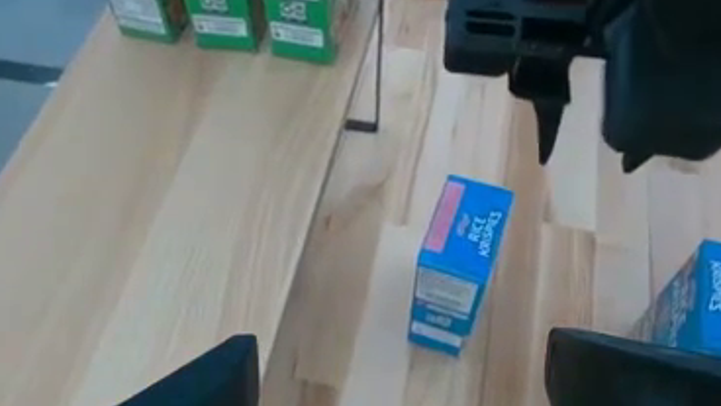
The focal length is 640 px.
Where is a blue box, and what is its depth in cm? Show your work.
Pixel: (463, 265)
Edge pixels: (420, 254), (490, 274)
Size in the image = √((490 − 420)² + (274 − 254)²) = 73 px
Real size ≈ 4.3 cm
Depth = focal length × real size / size in the image = 640 × 4.3 / 73 = 37.7 cm
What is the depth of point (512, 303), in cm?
49.7
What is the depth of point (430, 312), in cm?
43.2
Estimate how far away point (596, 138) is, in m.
0.584
